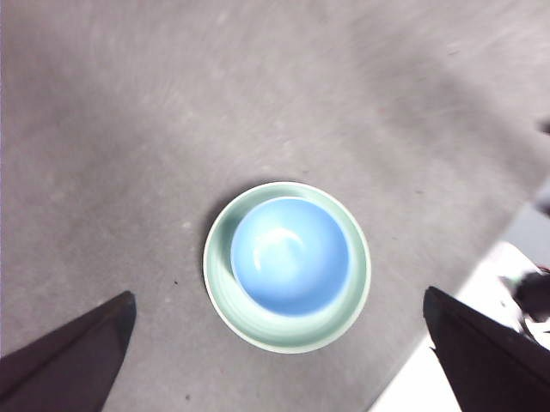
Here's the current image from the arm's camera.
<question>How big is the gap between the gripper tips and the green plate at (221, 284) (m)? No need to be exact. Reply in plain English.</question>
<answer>Roughly 0.34 metres.</answer>
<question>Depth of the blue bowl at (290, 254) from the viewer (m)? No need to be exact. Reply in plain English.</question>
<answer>Depth: 0.47 metres.</answer>
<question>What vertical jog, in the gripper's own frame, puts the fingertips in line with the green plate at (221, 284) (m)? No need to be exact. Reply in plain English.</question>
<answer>You'd move 0.17 metres down.</answer>
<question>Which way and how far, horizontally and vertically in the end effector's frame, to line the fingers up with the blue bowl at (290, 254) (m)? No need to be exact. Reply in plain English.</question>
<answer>It's 0.01 metres right and 0.15 metres down in the gripper's frame.</answer>
